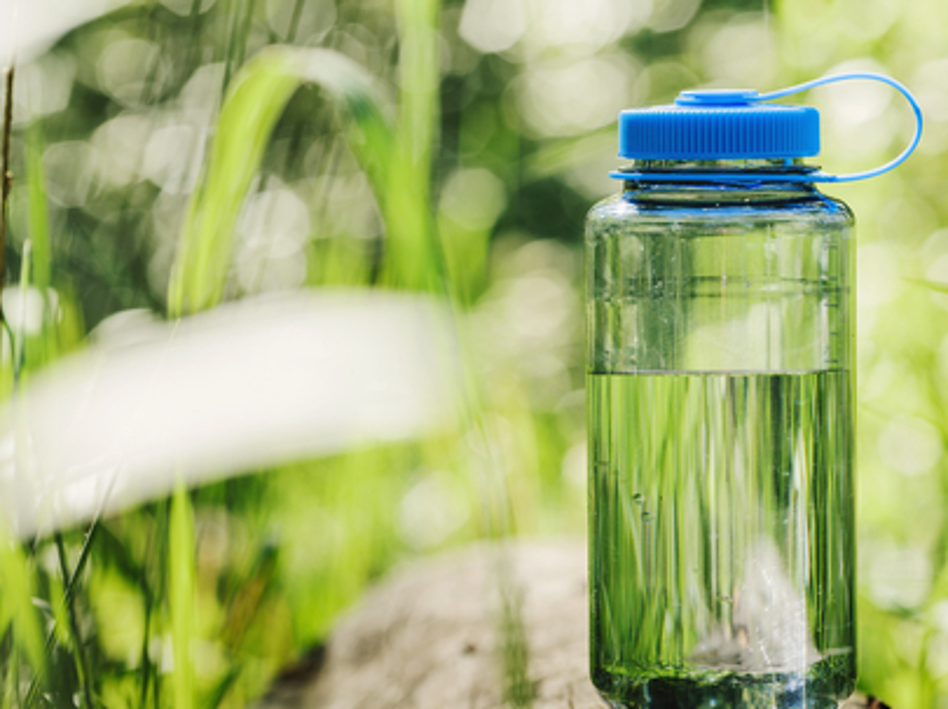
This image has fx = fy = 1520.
distance from camera to the blue plastic strap: 50.9cm
the water bottle at (722, 417) depth from viewpoint: 53.3cm
farther target (point (120, 625), point (689, 490)): Point (120, 625)
